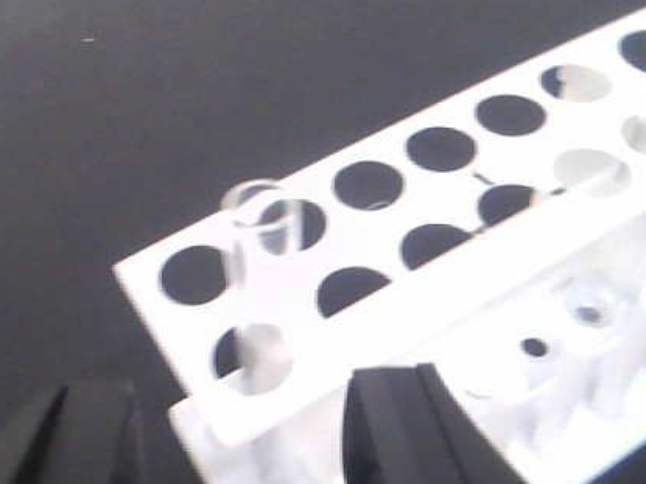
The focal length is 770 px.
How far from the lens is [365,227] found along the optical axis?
23.2 centimetres

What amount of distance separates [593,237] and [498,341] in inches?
3.53

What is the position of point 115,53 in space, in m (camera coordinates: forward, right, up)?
(0.463, -0.127, 0.117)

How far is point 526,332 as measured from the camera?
0.316m

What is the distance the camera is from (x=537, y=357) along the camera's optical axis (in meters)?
0.310

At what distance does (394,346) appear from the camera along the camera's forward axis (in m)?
0.203

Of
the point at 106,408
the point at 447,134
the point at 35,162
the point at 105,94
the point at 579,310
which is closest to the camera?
the point at 106,408

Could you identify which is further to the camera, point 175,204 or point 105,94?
point 105,94

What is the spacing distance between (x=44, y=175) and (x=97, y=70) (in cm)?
9.2

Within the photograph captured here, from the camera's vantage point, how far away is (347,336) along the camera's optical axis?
206 mm

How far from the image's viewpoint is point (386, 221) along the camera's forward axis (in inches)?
9.19

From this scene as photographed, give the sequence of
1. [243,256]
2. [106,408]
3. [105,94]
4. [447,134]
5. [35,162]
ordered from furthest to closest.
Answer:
1. [105,94]
2. [35,162]
3. [447,134]
4. [243,256]
5. [106,408]

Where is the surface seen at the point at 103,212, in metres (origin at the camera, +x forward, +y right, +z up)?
(0.371, -0.108, 0.015)

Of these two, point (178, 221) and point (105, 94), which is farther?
point (105, 94)

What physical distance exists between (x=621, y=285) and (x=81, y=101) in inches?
11.69

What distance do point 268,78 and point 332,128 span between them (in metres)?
0.059

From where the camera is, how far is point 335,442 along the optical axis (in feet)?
0.803

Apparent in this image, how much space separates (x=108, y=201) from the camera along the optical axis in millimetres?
376

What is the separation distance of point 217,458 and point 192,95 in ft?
0.742

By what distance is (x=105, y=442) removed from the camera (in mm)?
96

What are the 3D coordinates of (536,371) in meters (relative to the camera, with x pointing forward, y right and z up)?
(0.301, 0.079, -0.048)

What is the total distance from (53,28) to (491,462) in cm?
46.6

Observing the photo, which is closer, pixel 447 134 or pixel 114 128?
pixel 447 134
